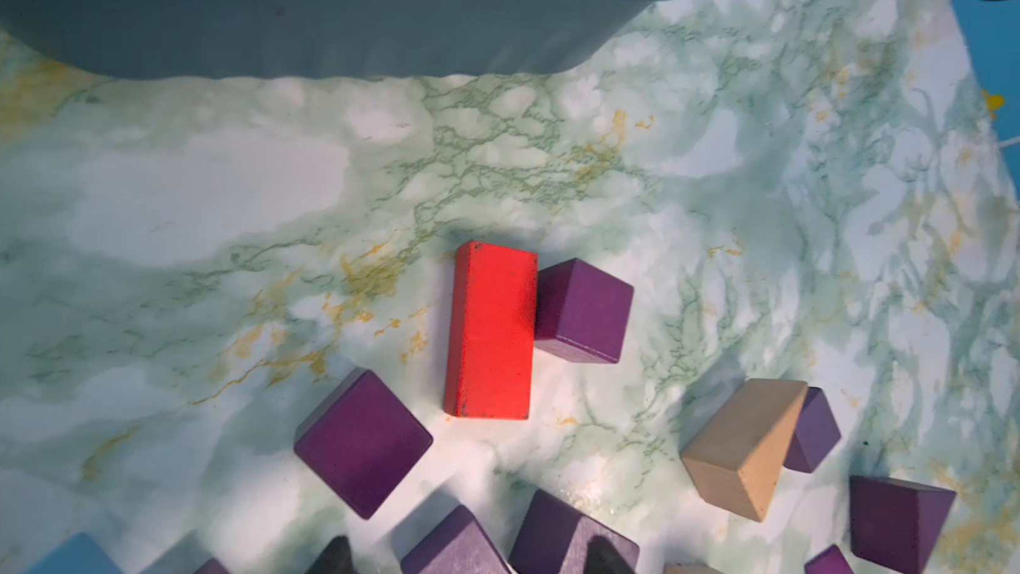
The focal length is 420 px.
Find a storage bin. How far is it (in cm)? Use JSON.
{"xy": [295, 22], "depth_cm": 11.2}
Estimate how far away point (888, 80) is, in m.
0.298
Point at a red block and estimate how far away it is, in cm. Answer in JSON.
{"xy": [490, 331], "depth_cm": 15.5}
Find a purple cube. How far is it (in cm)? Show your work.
Position in the image: (581, 310)
Edge pixels: (537, 302), (627, 321)
Apparent size = √((627 - 537)² + (321 - 302)²) = 92 px
Actual size ≈ 3.4 cm
Distance from the camera = focal length · actual size / apparent size = 420 · 3.4 / 92 = 15.5 cm
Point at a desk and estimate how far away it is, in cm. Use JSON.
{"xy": [204, 196], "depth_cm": 13.8}
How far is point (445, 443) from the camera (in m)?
0.161
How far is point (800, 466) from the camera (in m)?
0.216
